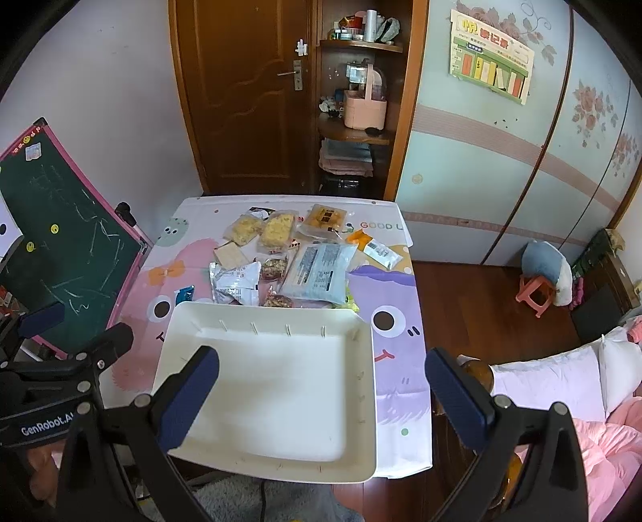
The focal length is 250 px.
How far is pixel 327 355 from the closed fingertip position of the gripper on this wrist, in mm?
284

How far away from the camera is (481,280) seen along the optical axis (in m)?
1.348

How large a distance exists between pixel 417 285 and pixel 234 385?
3.879 ft

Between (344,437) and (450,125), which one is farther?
(450,125)

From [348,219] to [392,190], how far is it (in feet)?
1.708

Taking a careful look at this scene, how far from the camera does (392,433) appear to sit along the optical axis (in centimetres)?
31.6

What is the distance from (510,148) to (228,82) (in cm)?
154.1

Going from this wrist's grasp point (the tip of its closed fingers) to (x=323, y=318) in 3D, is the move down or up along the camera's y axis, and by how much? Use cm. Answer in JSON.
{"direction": "down", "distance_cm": 2.7}

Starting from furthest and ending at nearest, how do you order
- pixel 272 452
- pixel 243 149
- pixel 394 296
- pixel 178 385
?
pixel 243 149 > pixel 394 296 > pixel 272 452 > pixel 178 385

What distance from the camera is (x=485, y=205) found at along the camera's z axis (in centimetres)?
102.5

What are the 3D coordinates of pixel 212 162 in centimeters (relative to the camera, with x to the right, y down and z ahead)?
(-79.4, -83.0, 150.9)

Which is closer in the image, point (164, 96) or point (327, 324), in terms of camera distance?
point (327, 324)

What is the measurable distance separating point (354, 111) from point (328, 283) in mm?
840

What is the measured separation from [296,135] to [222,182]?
0.693m

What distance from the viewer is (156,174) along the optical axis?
109.5 centimetres

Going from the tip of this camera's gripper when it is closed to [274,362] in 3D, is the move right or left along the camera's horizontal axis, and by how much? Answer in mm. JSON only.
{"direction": "left", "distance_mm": 81}

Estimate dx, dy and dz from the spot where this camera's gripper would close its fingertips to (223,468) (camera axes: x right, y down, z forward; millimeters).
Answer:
(-123, 201, 88)

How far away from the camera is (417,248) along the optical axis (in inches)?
51.72

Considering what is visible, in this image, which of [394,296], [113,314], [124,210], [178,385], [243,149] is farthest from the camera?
[243,149]

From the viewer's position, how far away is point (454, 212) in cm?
108.8

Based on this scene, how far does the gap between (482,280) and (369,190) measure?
92.7cm

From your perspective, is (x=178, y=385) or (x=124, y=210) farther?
(x=124, y=210)

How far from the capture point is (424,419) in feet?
1.072

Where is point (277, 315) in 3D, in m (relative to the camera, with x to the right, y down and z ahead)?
(-0.068, 0.059, 0.371)

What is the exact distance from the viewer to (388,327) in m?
0.432

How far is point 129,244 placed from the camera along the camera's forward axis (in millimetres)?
656

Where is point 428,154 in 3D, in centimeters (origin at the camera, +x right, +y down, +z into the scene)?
(44.1, -50.3, 85.4)
